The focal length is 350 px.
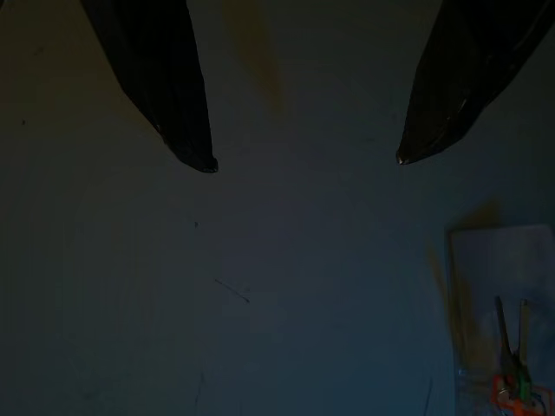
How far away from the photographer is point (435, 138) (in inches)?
3.63

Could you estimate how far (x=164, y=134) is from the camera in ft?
0.284

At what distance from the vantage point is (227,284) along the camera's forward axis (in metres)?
0.166

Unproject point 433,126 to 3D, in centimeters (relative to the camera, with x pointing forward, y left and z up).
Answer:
(9.3, -4.2, 2.3)

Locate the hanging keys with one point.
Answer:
(512, 364)

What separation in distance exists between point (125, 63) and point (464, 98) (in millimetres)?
73

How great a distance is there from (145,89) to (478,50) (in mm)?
70

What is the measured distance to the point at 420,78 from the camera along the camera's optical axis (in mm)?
94

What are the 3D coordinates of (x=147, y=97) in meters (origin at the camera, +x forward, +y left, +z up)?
(0.075, 0.028, 0.025)

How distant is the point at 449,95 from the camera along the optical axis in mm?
82

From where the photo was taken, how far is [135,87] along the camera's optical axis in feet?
0.242

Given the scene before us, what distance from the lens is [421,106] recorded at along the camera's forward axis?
0.096 meters

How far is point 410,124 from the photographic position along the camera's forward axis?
0.347 ft
